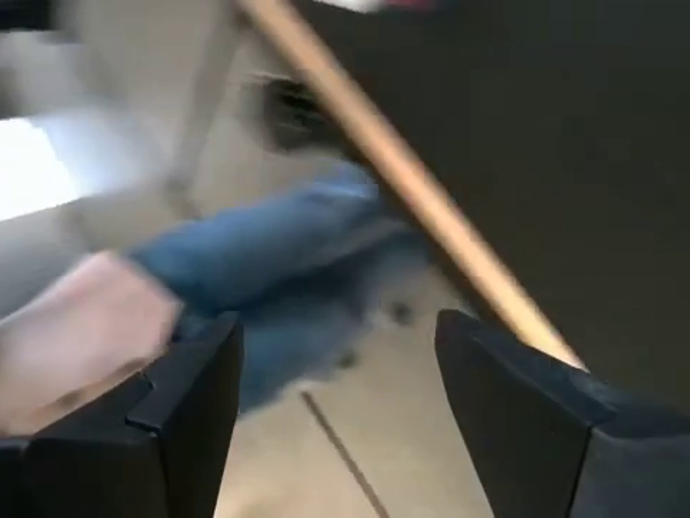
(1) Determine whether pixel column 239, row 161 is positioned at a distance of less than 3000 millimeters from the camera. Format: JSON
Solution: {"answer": true}
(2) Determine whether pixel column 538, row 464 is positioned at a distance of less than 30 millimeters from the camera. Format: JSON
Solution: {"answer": false}
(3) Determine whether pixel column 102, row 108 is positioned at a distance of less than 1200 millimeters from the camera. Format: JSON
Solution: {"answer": false}
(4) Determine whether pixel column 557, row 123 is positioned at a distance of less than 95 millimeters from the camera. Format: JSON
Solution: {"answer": false}
